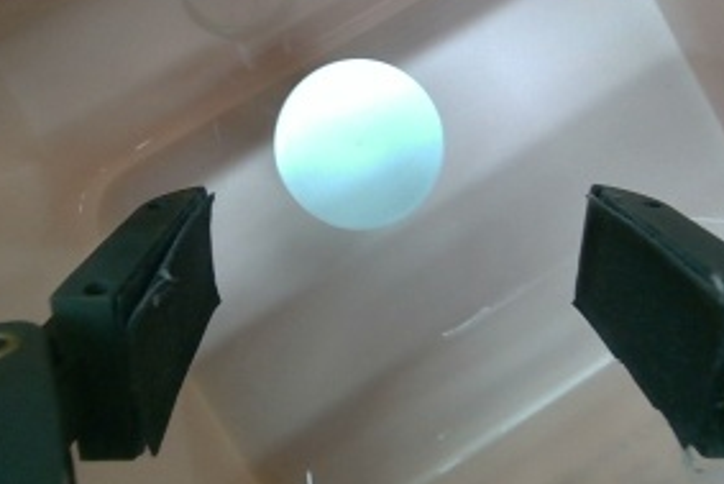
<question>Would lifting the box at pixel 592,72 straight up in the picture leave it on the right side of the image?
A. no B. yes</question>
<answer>B</answer>
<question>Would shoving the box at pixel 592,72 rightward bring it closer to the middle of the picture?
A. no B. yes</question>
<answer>A</answer>
